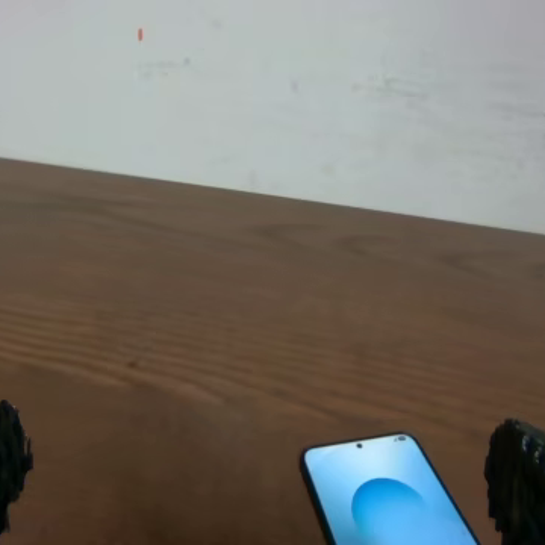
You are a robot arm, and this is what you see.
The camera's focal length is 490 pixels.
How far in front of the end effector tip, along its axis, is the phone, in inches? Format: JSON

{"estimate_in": 4.5}

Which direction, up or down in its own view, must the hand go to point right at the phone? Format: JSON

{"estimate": "down"}

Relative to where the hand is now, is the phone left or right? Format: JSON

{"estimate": "right"}

